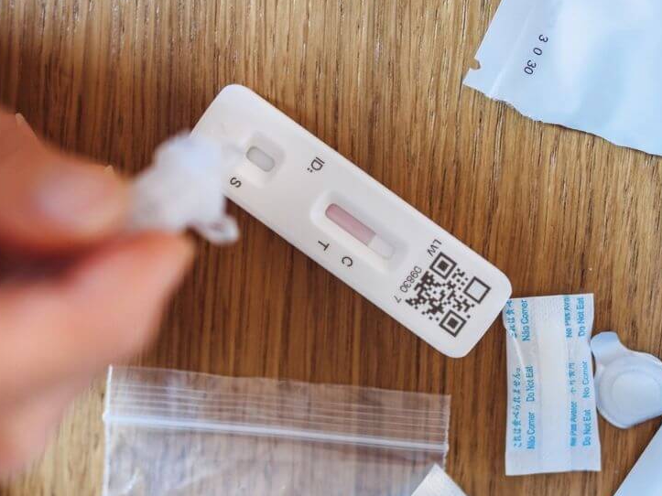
Query: What's the physical length of the rapid antigen test cassette?
Result: 6.9 centimetres.
Query: Would a 0.84 centimetres slot accommodate the rapid antigen test cassette widthwise?
Result: No.
Query: Estimate depth: the white plastic cap.
Result: 22.7 centimetres.
